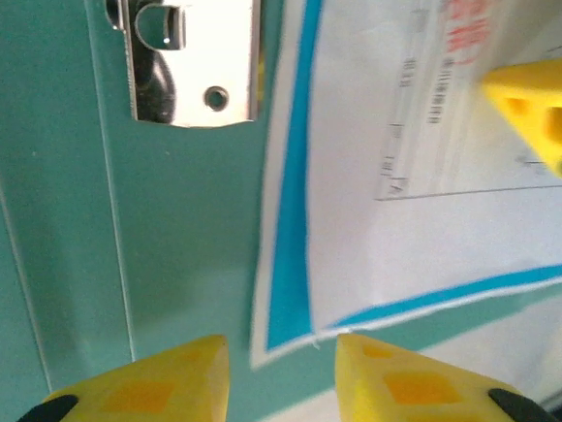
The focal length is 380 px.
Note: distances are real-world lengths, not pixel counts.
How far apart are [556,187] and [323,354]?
12.5cm

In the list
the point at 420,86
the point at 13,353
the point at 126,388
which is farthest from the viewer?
the point at 420,86

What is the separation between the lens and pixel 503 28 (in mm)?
118

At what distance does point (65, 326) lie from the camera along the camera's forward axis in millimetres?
92

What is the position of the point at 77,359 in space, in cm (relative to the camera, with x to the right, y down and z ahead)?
(-5.2, 3.8, 9.6)

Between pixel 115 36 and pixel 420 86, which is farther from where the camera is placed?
pixel 420 86

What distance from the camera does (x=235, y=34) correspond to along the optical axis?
0.272 feet

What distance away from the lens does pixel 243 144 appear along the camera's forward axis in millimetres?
95

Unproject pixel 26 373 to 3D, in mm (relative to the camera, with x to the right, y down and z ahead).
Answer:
(-63, 40, 92)

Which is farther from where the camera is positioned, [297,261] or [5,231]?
[297,261]

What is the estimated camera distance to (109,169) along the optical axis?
8.3 cm

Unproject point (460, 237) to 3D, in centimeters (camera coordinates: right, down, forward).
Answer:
(7.0, 1.0, 14.9)

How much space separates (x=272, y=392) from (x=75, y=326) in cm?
7.4

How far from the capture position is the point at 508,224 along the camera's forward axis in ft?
0.527

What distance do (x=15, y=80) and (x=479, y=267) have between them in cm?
17.1

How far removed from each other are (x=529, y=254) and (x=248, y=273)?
144mm

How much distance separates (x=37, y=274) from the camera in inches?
3.31

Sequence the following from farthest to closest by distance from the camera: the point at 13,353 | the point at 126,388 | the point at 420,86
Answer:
the point at 420,86 → the point at 13,353 → the point at 126,388

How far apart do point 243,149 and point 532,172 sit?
124 mm

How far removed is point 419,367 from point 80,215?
7.7 cm

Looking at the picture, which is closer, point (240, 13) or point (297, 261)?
point (240, 13)

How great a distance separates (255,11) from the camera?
0.271 ft

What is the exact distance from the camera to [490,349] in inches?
7.99
